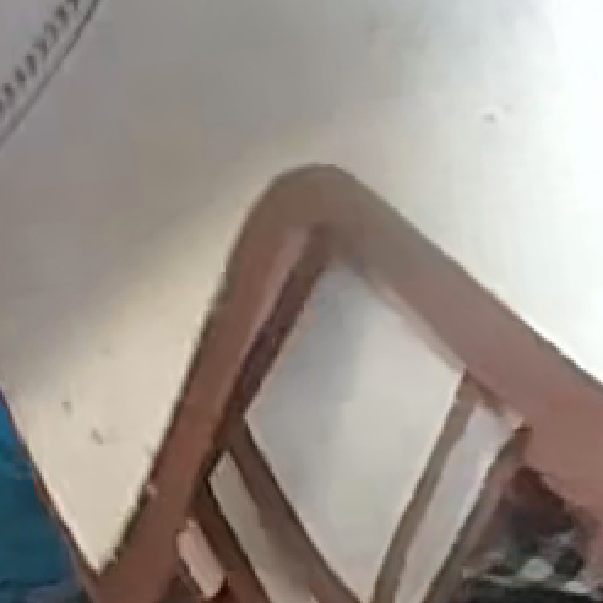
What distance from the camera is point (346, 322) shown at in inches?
7.28

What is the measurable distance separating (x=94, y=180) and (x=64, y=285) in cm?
1.4

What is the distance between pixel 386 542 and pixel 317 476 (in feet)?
0.046

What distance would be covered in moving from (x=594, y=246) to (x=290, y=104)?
0.043 m

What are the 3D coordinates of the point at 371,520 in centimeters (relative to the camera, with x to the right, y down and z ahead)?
(0.9, 3.0, 19.6)

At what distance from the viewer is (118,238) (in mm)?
177

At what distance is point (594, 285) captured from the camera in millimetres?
182

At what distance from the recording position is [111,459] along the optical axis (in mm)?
179

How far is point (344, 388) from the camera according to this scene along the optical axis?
0.617 ft

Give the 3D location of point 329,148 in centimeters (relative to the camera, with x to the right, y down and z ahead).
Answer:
(0.4, -1.9, 17.2)

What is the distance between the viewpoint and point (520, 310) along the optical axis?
0.182 m

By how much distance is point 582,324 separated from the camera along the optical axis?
0.601ft

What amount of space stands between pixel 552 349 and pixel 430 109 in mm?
35

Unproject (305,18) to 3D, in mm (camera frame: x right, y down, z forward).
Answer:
(1, -36, 172)

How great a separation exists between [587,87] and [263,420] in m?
0.060

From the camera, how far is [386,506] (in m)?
0.195

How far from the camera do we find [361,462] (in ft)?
0.631
